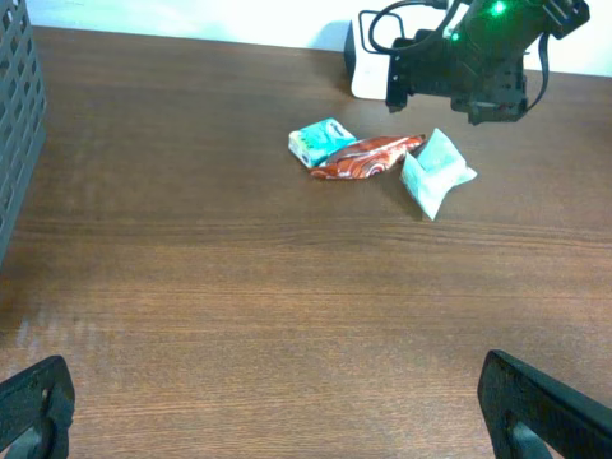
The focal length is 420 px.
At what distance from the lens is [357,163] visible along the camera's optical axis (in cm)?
52.2

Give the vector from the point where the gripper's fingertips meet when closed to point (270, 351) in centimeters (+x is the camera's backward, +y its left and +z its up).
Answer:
(-28.6, 2.6, -7.9)

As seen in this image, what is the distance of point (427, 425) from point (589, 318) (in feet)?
0.80

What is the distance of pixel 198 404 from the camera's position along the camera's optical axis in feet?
1.11

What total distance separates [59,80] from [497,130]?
0.66 m

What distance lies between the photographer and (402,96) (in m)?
0.42

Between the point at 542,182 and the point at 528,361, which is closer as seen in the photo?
the point at 528,361

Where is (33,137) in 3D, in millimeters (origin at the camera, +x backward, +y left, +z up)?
(-426, 294, 100)

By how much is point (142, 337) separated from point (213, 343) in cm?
6.4

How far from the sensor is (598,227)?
0.57m

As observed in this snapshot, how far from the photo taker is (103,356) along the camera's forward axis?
1.138ft

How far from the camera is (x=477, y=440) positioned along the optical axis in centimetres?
36.9

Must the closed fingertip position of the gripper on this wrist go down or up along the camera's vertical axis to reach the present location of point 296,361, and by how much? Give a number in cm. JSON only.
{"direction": "down", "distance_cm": 8.7}

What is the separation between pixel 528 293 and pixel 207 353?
35.9 cm

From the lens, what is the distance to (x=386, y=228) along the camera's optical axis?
499 millimetres

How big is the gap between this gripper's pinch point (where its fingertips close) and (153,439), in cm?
28.2

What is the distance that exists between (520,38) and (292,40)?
47.4cm

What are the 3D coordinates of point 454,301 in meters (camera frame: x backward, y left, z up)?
(-0.454, -0.159, -0.077)

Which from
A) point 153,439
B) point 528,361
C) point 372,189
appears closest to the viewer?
point 153,439

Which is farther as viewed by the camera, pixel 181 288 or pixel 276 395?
pixel 181 288

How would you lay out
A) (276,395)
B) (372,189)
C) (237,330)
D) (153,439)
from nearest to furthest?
(153,439)
(276,395)
(237,330)
(372,189)

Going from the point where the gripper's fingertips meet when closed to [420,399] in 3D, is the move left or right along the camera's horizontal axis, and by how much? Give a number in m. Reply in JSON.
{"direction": "right", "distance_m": 0.110}

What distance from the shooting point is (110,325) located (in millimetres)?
364

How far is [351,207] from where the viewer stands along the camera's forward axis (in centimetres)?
51.1

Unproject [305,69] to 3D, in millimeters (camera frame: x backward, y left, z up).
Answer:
(-682, 2, 263)

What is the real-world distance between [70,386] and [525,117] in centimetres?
77.7

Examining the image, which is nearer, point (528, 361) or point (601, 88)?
point (528, 361)
